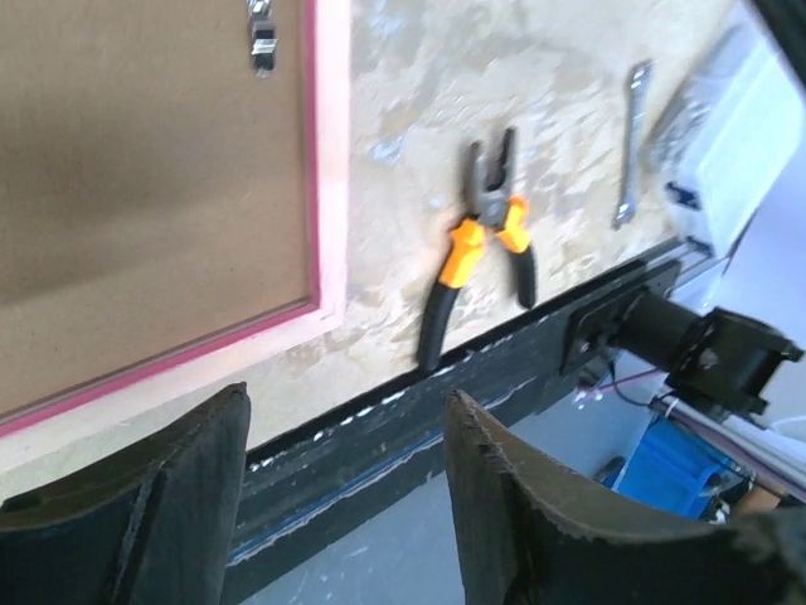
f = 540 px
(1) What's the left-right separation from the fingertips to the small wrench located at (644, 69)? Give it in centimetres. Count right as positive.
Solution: +17.8
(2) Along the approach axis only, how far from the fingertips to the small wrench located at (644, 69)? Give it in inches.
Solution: 10.1
